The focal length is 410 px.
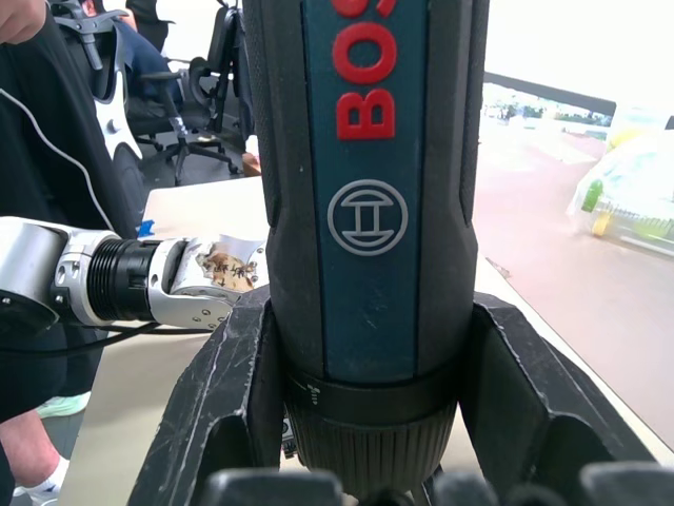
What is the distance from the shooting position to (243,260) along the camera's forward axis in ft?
0.92

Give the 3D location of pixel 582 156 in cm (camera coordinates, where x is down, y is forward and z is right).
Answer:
(-15.9, 72.3, 42.9)

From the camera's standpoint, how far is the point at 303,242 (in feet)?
0.21

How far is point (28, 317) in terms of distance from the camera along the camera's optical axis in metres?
0.27

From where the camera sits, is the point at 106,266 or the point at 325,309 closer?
the point at 325,309

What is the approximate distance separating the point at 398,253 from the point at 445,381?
29 millimetres

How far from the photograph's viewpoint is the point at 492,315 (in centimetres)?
7.2

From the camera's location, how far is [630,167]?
1.600 ft

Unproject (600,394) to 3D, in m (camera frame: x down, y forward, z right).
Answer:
(0.021, 0.059, 0.038)

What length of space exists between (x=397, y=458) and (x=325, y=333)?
3.1 cm

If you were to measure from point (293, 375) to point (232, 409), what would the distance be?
0.02 meters

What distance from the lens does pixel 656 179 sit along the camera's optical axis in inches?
18.53

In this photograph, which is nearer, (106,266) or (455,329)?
(455,329)

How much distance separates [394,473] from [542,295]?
1.188ft

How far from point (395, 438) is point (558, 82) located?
0.98 metres

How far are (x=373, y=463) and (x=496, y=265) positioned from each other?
1.302 ft

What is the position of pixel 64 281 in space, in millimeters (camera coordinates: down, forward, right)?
(23, 273, -183)

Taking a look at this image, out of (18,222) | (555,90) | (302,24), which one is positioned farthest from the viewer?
(555,90)

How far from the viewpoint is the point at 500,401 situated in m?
0.07

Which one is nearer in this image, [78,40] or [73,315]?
[73,315]

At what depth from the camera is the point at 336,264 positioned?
63 mm

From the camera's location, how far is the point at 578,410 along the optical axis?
57 millimetres

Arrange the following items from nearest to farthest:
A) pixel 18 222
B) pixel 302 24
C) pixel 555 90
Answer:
1. pixel 302 24
2. pixel 18 222
3. pixel 555 90
